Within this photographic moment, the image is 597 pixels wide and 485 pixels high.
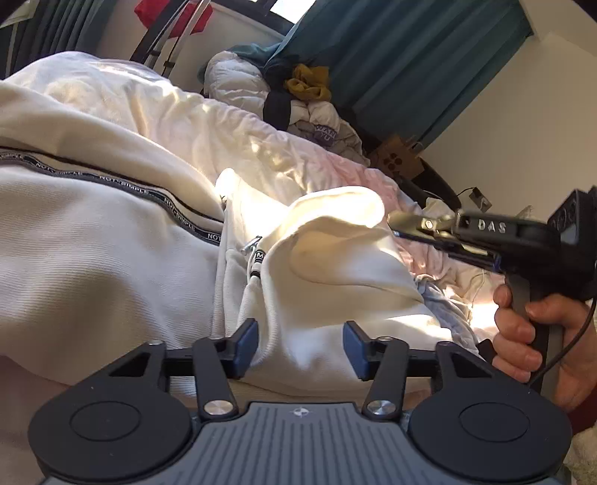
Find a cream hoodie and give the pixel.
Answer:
(111,261)

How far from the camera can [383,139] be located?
1833 millimetres

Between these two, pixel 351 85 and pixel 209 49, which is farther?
pixel 351 85

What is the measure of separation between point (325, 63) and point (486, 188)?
1306 millimetres

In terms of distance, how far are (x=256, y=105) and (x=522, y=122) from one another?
1.81m

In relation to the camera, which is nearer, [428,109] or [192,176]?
[192,176]

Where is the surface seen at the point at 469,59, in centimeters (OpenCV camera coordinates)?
(122.5, -149.0, 138.3)

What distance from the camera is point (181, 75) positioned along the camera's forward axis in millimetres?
1132

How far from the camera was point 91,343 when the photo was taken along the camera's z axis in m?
0.11

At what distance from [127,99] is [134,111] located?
0.03 metres

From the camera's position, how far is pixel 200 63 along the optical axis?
3.751ft

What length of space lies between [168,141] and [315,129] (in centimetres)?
92.7

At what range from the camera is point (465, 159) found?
5.629 ft

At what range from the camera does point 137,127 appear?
29.5cm

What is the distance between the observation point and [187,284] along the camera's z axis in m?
0.17

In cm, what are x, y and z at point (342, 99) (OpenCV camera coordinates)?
(24.0, -100.9, 153.5)

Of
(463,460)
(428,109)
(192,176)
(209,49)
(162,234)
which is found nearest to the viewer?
(463,460)

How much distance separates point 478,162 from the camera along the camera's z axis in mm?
1633
